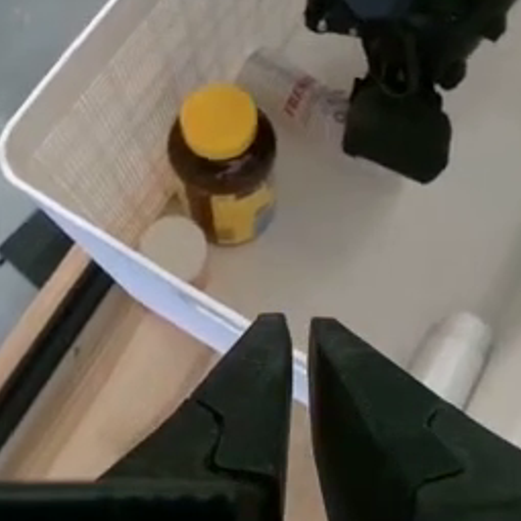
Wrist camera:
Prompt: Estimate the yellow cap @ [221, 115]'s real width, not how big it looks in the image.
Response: Approx. 0.046 m.

